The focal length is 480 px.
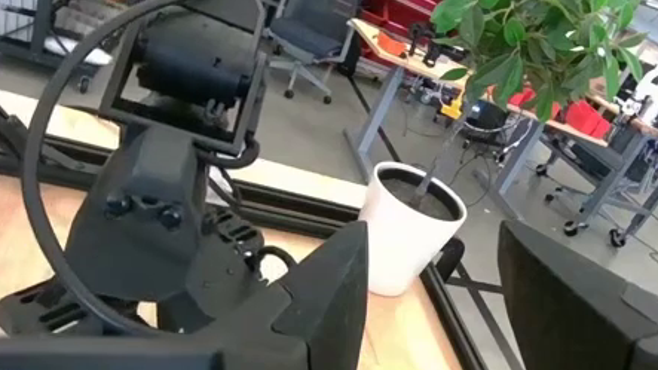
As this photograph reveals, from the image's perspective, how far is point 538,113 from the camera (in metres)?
0.470

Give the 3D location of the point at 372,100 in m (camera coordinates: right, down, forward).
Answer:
(0.404, -0.780, 4.344)

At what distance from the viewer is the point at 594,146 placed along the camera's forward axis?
3291 mm

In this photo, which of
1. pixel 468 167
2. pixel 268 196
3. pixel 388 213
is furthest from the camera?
pixel 468 167

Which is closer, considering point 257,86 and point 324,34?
point 257,86

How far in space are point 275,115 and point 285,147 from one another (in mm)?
458

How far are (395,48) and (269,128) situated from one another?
0.923 metres

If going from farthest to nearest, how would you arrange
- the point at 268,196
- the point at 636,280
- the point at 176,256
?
the point at 636,280 → the point at 268,196 → the point at 176,256

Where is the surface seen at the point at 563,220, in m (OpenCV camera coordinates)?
(1.843, 0.283, 3.577)

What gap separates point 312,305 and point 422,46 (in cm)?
295.9

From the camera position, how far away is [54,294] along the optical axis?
0.305m

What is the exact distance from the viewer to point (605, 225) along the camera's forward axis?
3.693m

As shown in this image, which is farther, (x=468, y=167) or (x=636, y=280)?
(x=468, y=167)

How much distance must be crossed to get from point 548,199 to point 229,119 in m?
4.034

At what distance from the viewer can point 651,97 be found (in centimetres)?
306.4

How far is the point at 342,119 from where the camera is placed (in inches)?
142.80

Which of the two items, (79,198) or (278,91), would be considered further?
(278,91)

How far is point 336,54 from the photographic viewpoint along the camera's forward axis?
3.575m

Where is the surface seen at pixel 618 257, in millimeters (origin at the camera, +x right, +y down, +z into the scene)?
(2151, 546, 3343)

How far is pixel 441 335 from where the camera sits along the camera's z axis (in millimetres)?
588

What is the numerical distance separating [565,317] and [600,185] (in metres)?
3.731

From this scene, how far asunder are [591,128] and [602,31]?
10.559ft

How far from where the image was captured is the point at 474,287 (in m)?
2.357
